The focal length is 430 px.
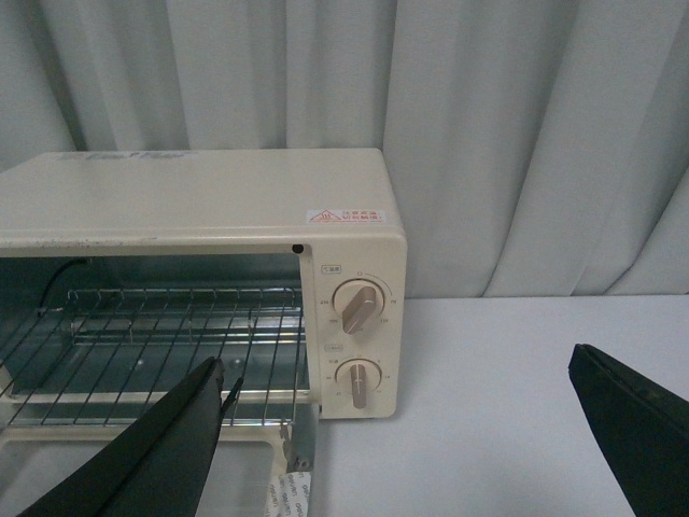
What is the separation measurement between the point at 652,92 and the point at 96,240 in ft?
1.563

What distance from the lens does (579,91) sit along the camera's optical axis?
38.9 centimetres

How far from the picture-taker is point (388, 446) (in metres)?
0.377

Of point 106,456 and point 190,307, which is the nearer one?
point 106,456

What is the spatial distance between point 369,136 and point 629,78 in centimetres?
24.0

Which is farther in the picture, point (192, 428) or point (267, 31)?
point (267, 31)

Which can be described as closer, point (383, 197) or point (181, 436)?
point (181, 436)

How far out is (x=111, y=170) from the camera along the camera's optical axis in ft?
1.286

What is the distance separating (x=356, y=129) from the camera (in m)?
0.438

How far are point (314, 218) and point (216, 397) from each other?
211 mm

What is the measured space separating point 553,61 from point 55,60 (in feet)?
1.609

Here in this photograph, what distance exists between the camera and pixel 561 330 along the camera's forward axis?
0.509 meters

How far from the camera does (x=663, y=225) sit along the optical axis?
19.11 inches

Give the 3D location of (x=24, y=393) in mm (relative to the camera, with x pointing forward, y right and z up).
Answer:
(361, -273, -111)

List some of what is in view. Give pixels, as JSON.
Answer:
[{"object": "oven", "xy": [216, 194]}]

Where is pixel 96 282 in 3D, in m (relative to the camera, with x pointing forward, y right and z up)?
(0.468, -0.274, -0.021)

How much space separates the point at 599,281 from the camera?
0.545 metres

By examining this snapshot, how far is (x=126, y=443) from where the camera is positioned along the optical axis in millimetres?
72
